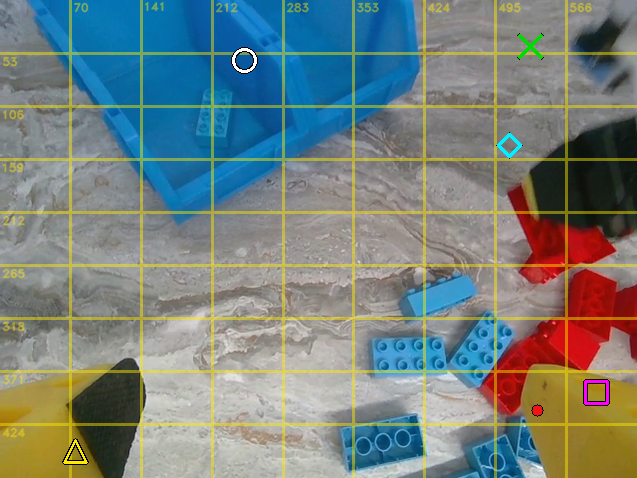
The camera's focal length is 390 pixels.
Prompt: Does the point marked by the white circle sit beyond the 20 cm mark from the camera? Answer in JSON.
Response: {"estimate": true}

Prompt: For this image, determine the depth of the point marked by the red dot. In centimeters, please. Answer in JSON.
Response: {"estimate_cm": 8.7}

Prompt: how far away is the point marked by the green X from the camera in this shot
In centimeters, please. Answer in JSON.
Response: {"estimate_cm": 54.4}

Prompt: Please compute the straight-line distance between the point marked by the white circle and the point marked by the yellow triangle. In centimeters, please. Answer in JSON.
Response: {"estimate_cm": 38.4}

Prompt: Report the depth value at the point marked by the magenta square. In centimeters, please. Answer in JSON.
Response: {"estimate_cm": 7.3}

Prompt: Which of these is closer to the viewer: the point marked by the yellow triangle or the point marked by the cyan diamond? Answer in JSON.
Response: {"estimate": "point marked by the yellow triangle"}

